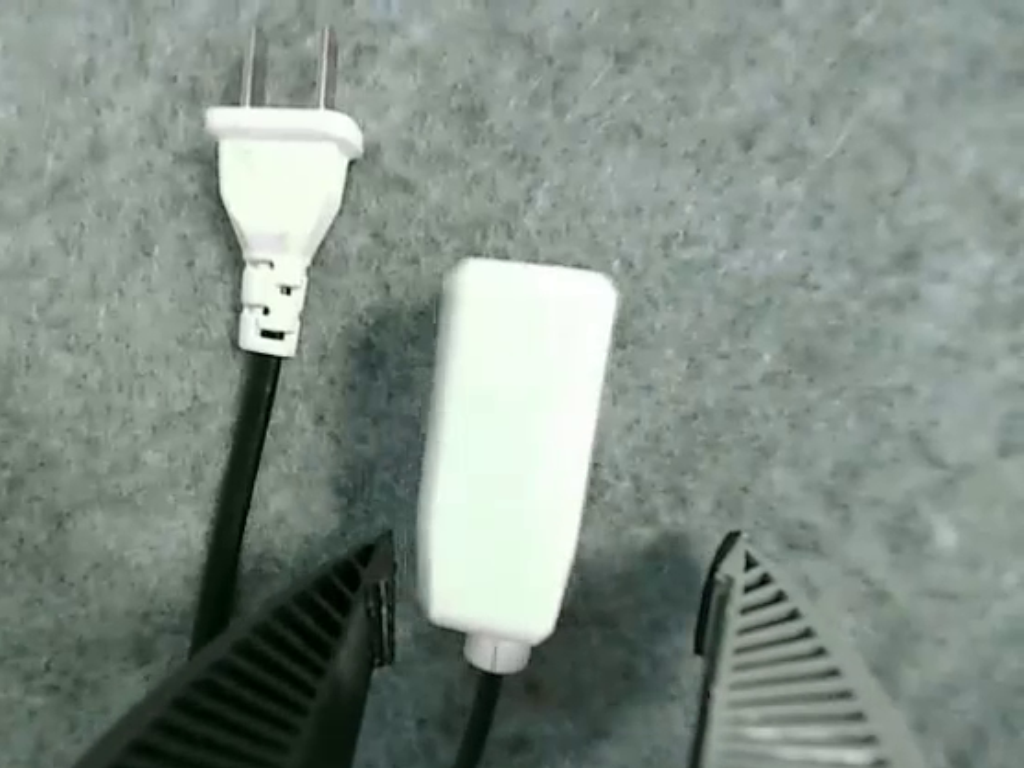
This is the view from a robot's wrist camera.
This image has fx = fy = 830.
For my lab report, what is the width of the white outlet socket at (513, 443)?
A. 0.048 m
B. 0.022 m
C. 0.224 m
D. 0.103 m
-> B. 0.022 m
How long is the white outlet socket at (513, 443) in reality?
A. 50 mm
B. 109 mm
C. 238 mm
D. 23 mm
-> A. 50 mm
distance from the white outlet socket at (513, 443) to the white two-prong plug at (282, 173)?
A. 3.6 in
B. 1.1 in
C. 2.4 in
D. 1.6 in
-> C. 2.4 in
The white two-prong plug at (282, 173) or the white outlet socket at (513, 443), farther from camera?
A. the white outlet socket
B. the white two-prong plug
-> B. the white two-prong plug
